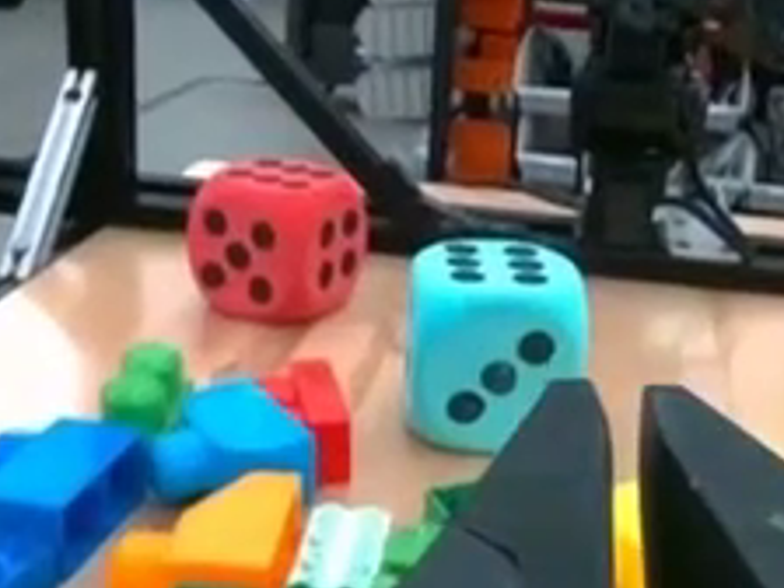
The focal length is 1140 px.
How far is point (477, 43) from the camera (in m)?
2.714
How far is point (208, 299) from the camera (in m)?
0.660
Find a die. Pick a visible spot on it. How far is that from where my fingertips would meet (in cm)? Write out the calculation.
Where the fingertips would meet: pixel (634, 429), depth ≈ 10.9 cm
Die: pixel (498, 295), depth ≈ 50.9 cm
Forward = object depth - fingertip depth = 50.9 - 10.9 = 40.0 cm
Right of the fingertips ≈ -2.2 cm
Down from the fingertips ≈ 0.8 cm
Distance = sqrt(forward^2 + right^2 + down^2) = sqrt(40.0^2 + (-2.2)^2 + 0.8^2) = 40.1 cm
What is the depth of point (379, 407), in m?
0.562
